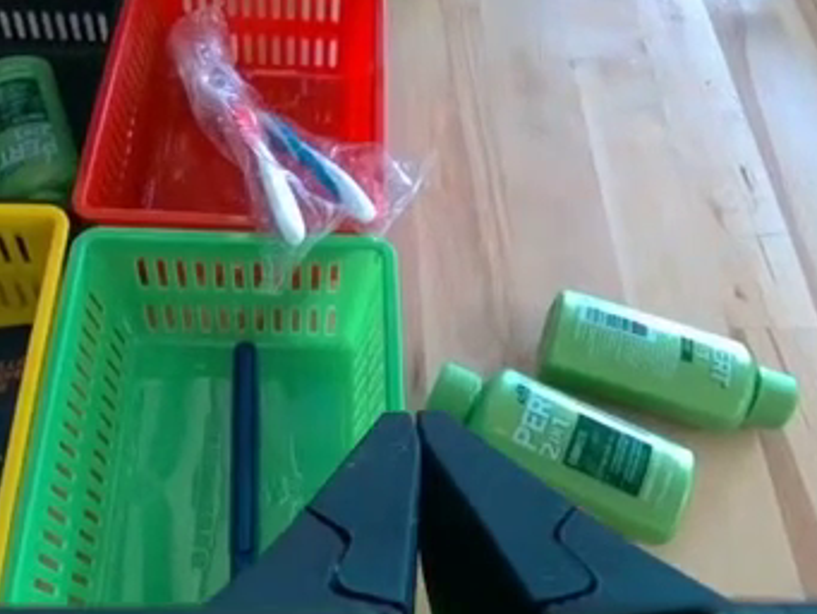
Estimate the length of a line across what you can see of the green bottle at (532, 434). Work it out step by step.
Real span ~ 9.7 cm
Endpoints: (432, 388), (684, 505)
Span in the image = sqrt((684 - 432)**2 + (505 - 388)**2) = 278 px
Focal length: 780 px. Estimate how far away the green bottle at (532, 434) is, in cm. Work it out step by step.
Depth = focal length * real span / span in the image = 780 * 9.7 / 278 = 27.2 cm
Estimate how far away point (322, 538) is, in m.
0.068
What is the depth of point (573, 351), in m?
0.303
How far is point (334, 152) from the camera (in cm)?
29.0
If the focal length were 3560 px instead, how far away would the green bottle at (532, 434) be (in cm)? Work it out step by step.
Depth = focal length * real span / span in the image = 3560 * 9.7 / 278 = 124.2 cm
